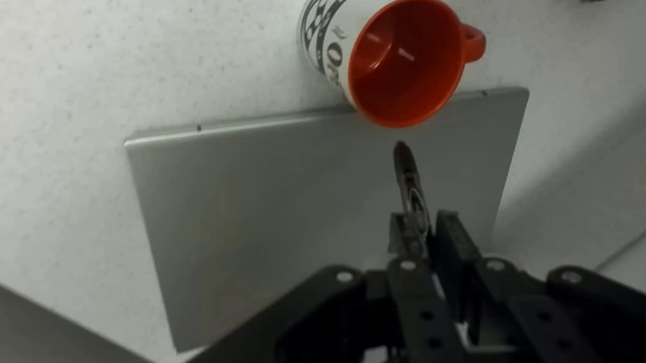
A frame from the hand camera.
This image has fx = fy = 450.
[INFO] camera range to the white mug: 34 centimetres
[INFO] viewer distance to point (64, 320): 39 centimetres
[INFO] proximity winner point (267, 355) vs point (568, 187): point (267, 355)
